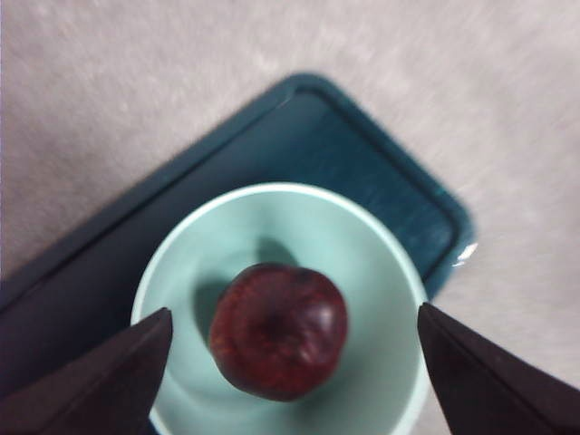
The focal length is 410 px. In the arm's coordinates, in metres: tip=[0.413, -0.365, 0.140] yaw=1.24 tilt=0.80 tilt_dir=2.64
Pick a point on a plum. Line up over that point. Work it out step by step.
Plum: at (279, 331)
Going straight down, the gripper lands at: (276, 342)
Offset right in the picture ≈ 0.001 m
Offset up in the picture ≈ 0.004 m
Picture right, in the arm's axes = (cos(yaw), sin(yaw)) = (cos(1.24), sin(1.24)) = (0.325, 0.946)
Picture up, in the arm's axes = (-sin(yaw), cos(yaw)) = (-0.946, 0.325)
Move = offset right * picture right + offset up * picture up = 0.001 * (0.325, 0.946) + 0.004 * (-0.946, 0.325) = (-0.003, 0.002) m
Target = tip + move = (0.413, -0.365) + (-0.003, 0.002) = (0.410, -0.363) m
Length of the move = sqrt((-0.003)^2 + 0.002^2) = 0.004 m
Already lined up (within 0.02 m)? 0.004 < 0.02, so yes
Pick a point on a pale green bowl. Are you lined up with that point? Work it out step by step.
Pale green bowl: at (373, 263)
Going straight down, the gripper lands at: (276, 342)
Offset right in the picture ≈ 0.051 m
Offset up in the picture ≈ 0.041 m
Picture right, in the arm's axes = (cos(yaw), sin(yaw)) = (cos(1.24), sin(1.24)) = (0.325, 0.946)
Picture up, in the arm's axes = (-sin(yaw), cos(yaw)) = (-0.946, 0.325)
Move = offset right * picture right + offset up * picture up = 0.051 * (0.325, 0.946) + 0.041 * (-0.946, 0.325) = (-0.022, 0.062) m
Target = tip + move = (0.413, -0.365) + (-0.022, 0.062) = (0.391, -0.303) m
Length of the move = sqrt((-0.022)^2 + 0.062^2) = 0.066 m
Lined up (within 0.02 m)? 0.066 >= 0.02, so no
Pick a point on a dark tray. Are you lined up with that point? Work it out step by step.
Dark tray: at (362, 167)
Going straight down, the gripper lands at: (276, 342)
Offset right in the picture ≈ 0.062 m
Offset up in the picture ≈ 0.119 m
Picture right, in the arm's axes = (cos(yaw), sin(yaw)) = (cos(1.24), sin(1.24)) = (0.325, 0.946)
Picture up, in the arm's axes = (-sin(yaw), cos(yaw)) = (-0.946, 0.325)
Move = offset right * picture right + offset up * picture up = 0.062 * (0.325, 0.946) + 0.119 * (-0.946, 0.325) = (-0.092, 0.097) m
Target = tip + move = (0.413, -0.365) + (-0.092, 0.097) = (0.321, -0.268) m
Length of the move = sqrt((-0.092)^2 + 0.097^2) = 0.134 m
Lined up (within 0.02 m)? 0.134 >= 0.02, so no
